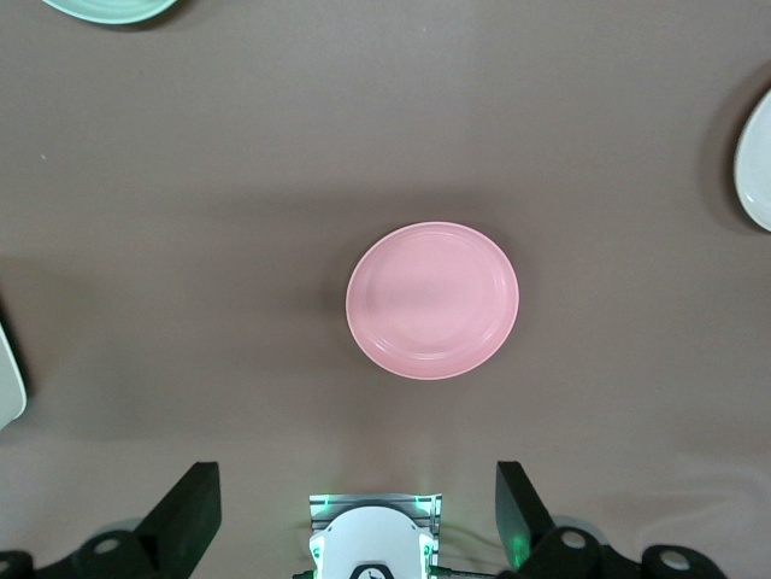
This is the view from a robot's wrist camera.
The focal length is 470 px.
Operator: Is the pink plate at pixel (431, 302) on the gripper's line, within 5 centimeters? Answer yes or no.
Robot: No.
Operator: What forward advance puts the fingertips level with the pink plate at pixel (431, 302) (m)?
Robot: 0.396 meters.
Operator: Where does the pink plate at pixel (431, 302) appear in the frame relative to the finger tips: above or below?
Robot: Above.
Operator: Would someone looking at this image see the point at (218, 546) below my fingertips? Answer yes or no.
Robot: Yes.
